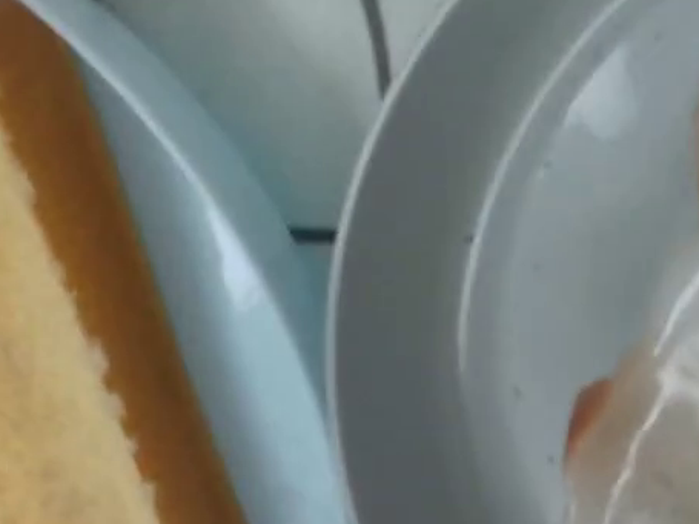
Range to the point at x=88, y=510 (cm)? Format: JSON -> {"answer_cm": 25.8}
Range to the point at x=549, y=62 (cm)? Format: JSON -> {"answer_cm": 19.7}
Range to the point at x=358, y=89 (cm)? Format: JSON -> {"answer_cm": 22.0}
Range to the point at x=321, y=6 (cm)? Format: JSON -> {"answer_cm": 21.9}
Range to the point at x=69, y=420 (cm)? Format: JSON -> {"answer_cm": 25.0}
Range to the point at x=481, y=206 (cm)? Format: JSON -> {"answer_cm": 21.4}
